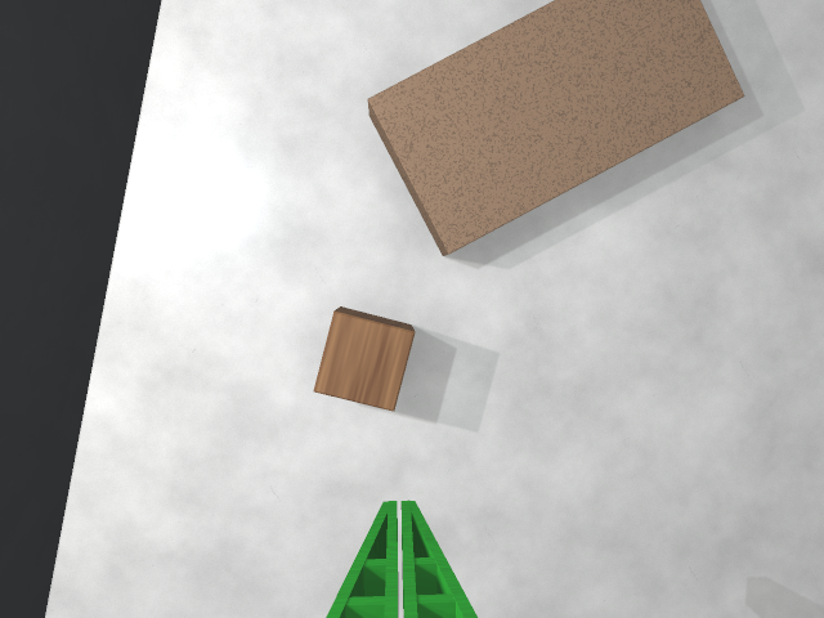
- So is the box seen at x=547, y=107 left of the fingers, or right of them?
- The answer is right.
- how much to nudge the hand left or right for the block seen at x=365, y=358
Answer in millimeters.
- For the block seen at x=365, y=358: 20 millimeters left.
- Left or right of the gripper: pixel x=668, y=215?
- I'm going with right.
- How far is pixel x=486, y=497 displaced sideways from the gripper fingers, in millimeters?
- Close to 67 millimeters right.
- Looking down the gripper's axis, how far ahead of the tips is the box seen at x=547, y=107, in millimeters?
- 229 millimeters in the pointing direction.
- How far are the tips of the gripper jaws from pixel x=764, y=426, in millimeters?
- The gap is 391 millimeters.
